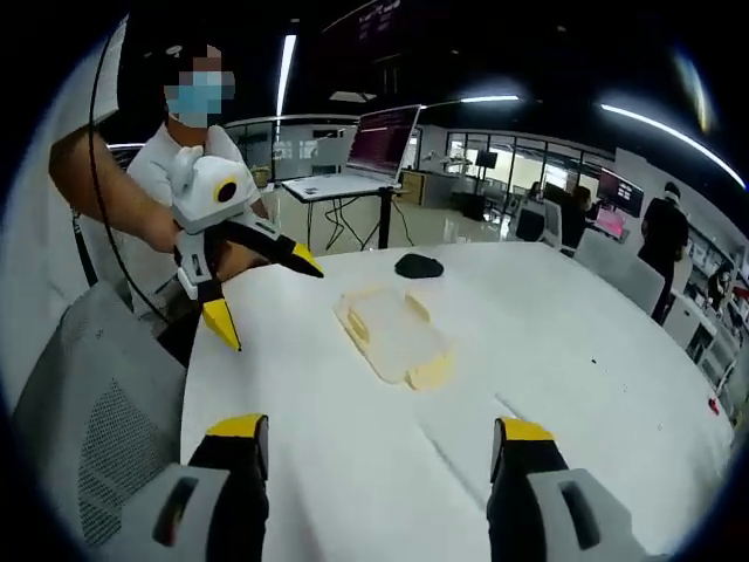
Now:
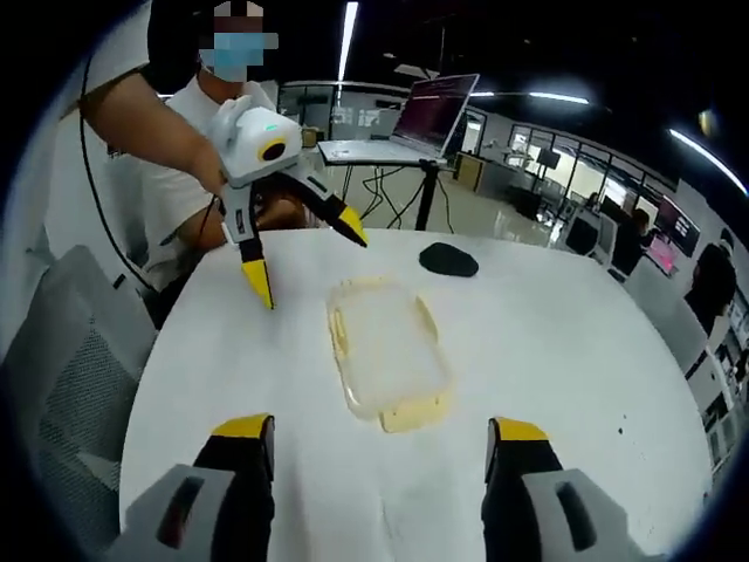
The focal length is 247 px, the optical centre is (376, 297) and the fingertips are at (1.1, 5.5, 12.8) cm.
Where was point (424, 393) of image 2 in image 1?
[433, 358]
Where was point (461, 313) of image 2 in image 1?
[442, 302]
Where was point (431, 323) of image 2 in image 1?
[423, 311]
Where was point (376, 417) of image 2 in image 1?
[402, 380]
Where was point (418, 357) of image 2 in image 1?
[420, 335]
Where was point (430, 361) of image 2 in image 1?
[429, 336]
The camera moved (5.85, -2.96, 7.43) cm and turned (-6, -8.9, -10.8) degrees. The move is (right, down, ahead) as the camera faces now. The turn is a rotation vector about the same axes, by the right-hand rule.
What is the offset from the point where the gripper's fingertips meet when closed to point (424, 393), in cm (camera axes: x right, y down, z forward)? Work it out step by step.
Match in image 1: (433, 358)
Lens distortion: too large to triangulate
Depth ≈ 22.3 cm
Right of the camera ≈ 4.6 cm
Down from the camera ≈ 9.3 cm
Offset = (right, down, depth) − fingertips = (4.6, 9.3, 22.3) − (1.1, 5.5, 12.8) = (3.5, 3.8, 9.5) cm
Between the fingers? no
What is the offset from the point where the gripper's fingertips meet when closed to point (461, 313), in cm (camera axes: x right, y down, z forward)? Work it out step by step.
Match in image 1: (442, 302)
Lens distortion: too large to triangulate
Depth ≈ 32.2 cm
Right of the camera ≈ 11.5 cm
Down from the camera ≈ 2.1 cm
Offset = (right, down, depth) − fingertips = (11.5, 2.1, 32.2) − (1.1, 5.5, 12.8) = (10.4, -3.4, 19.4) cm
Between the fingers? no
